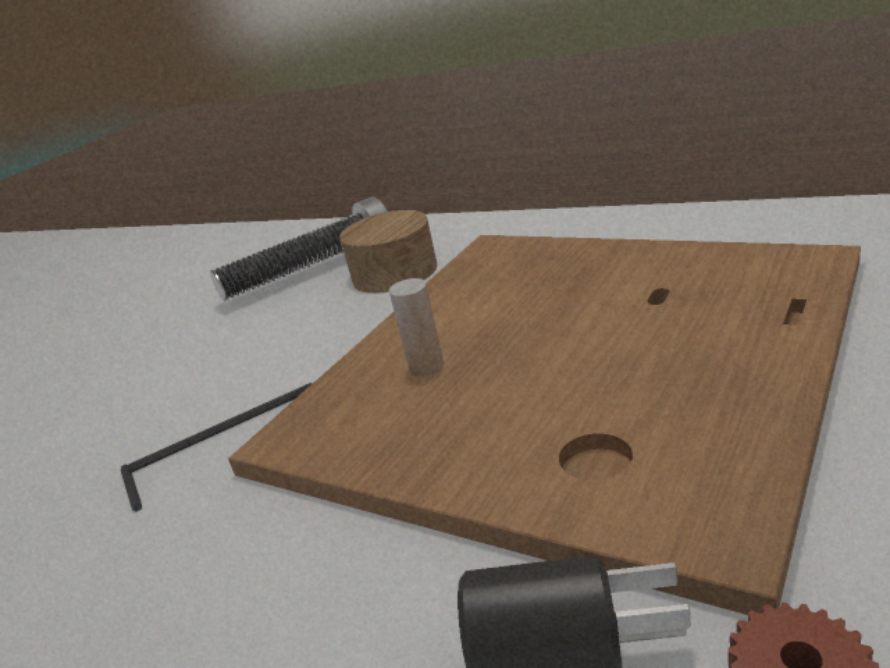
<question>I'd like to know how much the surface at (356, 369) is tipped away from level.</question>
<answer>approximately 0°</answer>
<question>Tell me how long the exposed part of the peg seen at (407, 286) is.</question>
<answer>approximately 3.8 centimetres</answer>
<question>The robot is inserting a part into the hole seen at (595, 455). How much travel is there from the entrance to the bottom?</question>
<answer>approximately 0.7 centimetres</answer>
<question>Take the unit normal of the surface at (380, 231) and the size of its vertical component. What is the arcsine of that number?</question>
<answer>approximately 90°</answer>
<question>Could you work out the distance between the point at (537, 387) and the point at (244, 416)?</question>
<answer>approximately 12.8 centimetres</answer>
